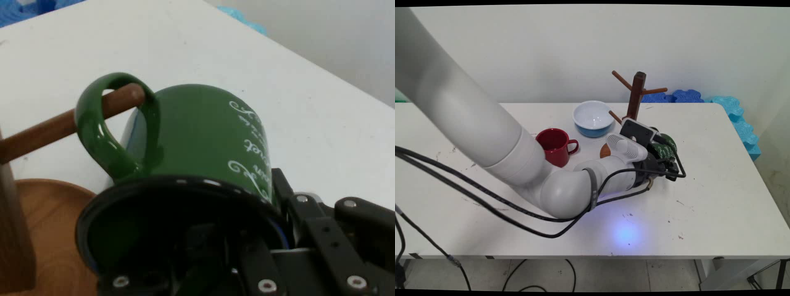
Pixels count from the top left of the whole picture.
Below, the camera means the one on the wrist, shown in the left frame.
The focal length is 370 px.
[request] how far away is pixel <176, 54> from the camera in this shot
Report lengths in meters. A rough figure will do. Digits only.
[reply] 0.47
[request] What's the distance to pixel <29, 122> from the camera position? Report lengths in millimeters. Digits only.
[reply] 352
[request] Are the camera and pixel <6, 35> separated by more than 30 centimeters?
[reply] Yes
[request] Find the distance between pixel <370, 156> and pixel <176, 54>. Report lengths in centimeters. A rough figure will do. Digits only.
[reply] 26
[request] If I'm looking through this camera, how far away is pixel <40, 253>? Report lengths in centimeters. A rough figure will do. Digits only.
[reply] 24
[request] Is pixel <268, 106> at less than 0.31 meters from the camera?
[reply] No
